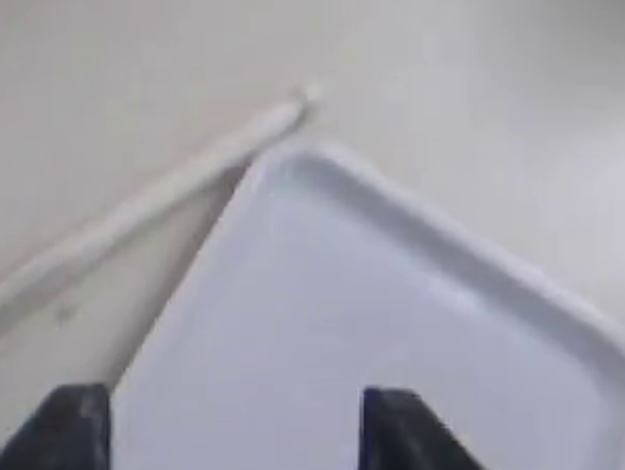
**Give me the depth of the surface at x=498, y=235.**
45.7 cm

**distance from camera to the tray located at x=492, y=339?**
43.2 cm

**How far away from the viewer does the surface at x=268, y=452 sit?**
37.6 cm

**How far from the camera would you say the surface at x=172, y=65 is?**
42.2 cm

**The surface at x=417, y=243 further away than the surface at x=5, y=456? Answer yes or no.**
Yes

